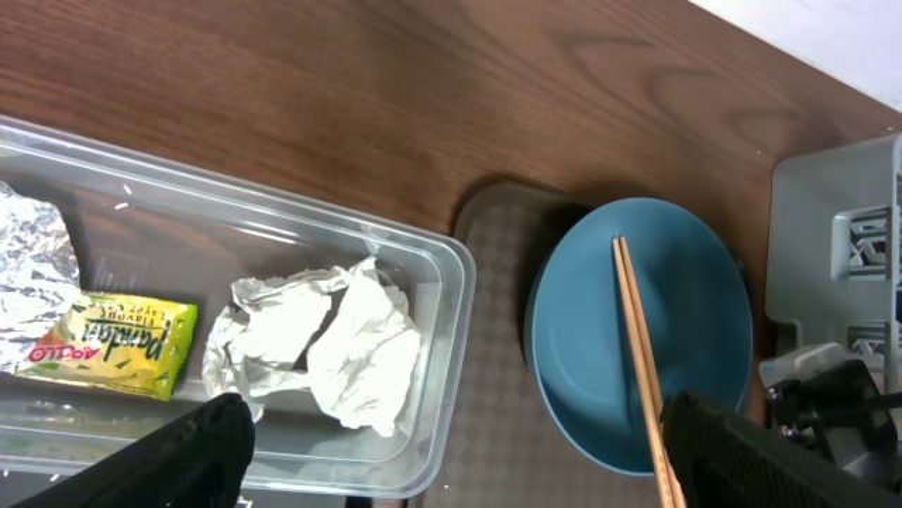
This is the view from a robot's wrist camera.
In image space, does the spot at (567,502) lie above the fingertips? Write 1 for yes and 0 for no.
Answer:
0
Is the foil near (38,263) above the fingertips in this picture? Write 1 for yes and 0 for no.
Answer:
1
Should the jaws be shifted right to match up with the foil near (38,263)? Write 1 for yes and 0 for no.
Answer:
0
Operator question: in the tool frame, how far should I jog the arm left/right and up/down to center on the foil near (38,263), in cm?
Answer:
left: 22.8 cm, down: 4.1 cm
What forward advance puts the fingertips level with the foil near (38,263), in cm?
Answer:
15.0 cm
